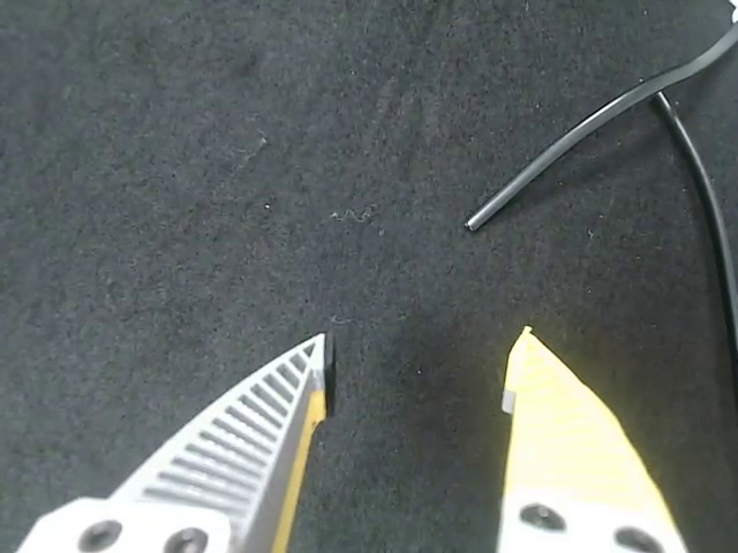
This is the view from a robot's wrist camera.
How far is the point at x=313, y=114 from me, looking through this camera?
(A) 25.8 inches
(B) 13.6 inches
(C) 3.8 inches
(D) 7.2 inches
(D)
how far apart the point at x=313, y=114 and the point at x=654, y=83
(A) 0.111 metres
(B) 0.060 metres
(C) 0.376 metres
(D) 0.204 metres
(A)
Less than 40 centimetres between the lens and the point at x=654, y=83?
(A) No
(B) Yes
(B)
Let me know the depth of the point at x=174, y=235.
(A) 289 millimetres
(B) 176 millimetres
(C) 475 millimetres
(B)
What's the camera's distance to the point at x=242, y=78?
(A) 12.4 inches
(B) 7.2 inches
(B)
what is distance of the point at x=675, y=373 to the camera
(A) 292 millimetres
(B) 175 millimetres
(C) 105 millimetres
(B)
